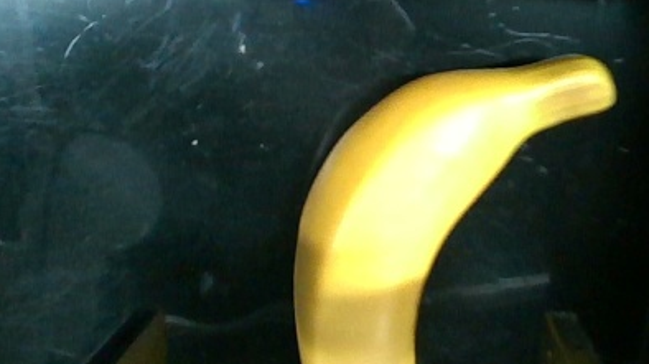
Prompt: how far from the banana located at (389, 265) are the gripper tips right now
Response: It's 2.4 centimeters.

